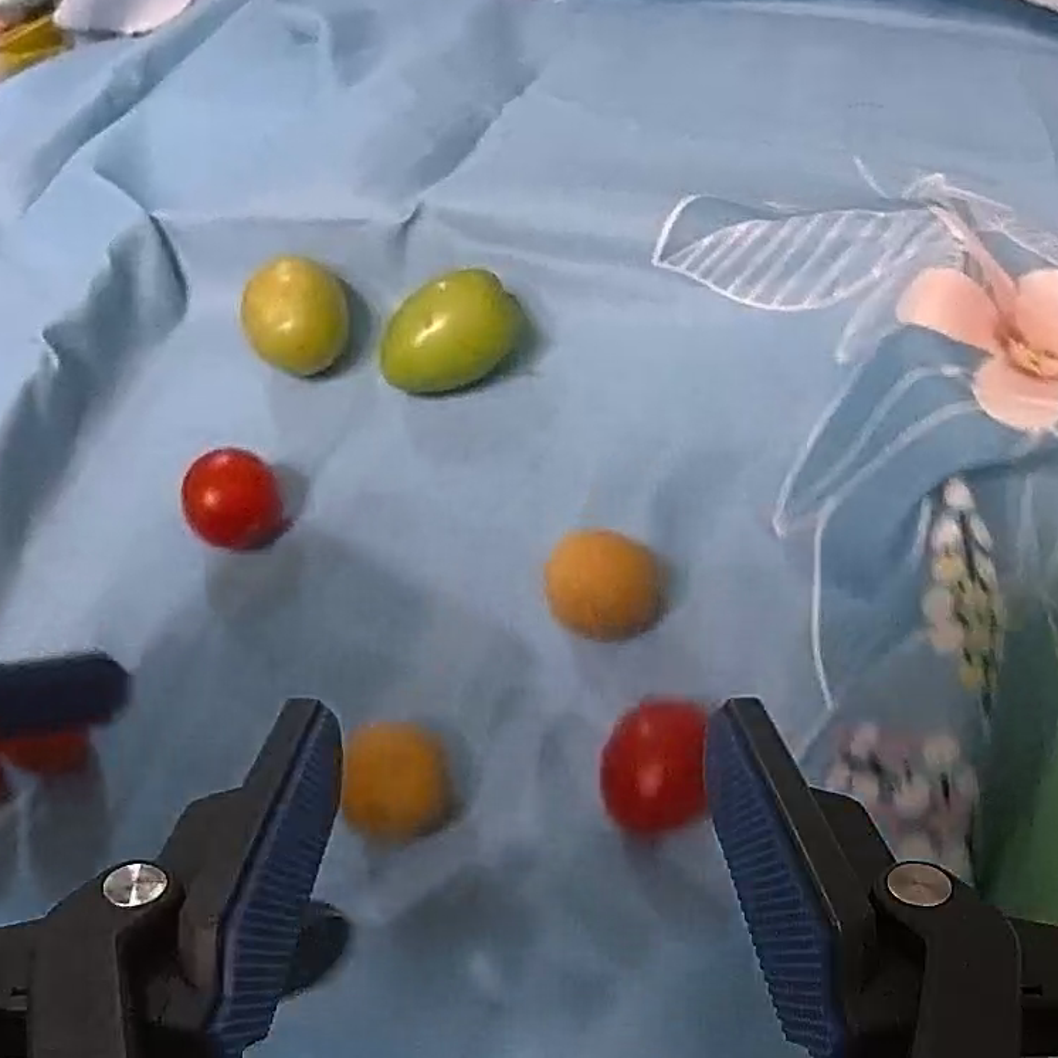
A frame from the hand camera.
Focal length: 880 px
If the lone red tomato at column 234, row 497 were moved to the other side of the green fruit at column 448, row 331, which way would it travel in the picture, right or left?

right

Is it false that the yellow-green fruit at column 295, row 312 sits left of the photo's centre?

no

